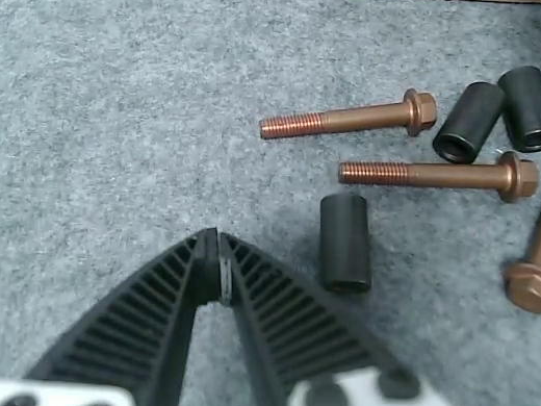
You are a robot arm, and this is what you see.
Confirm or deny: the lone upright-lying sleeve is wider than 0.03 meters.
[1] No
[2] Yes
1
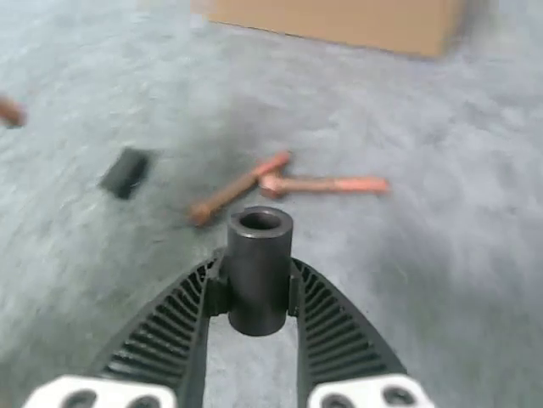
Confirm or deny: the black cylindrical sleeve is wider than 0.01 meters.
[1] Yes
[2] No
1
